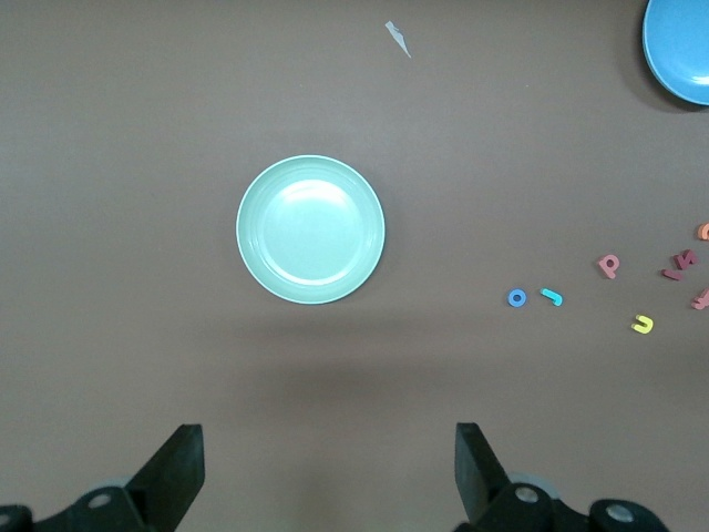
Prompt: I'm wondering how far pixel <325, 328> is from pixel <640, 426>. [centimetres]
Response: 49.0 cm or so.

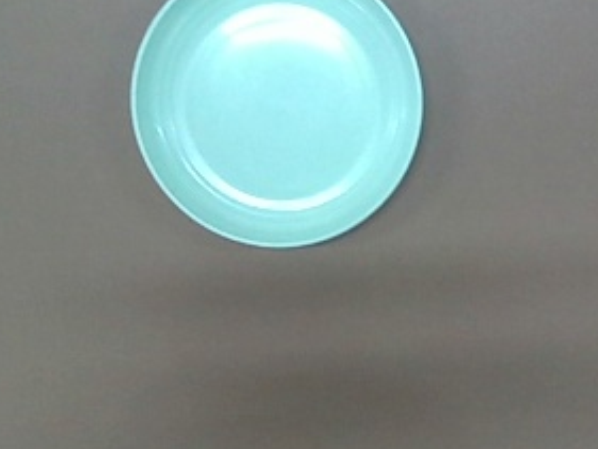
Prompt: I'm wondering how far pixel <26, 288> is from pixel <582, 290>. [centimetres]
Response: 40.7 cm or so.

